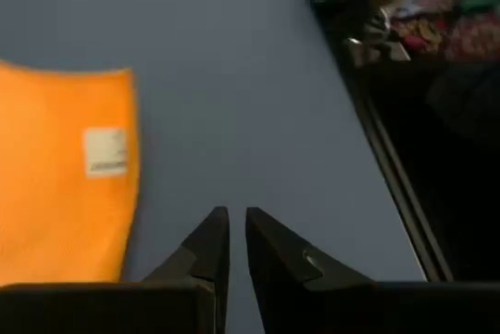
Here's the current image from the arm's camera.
dist the small white label at column 106, row 152 to the towel at column 12, row 176 (centimetres) = 4.9
the small white label at column 106, row 152 width (centimetres) = 2.4
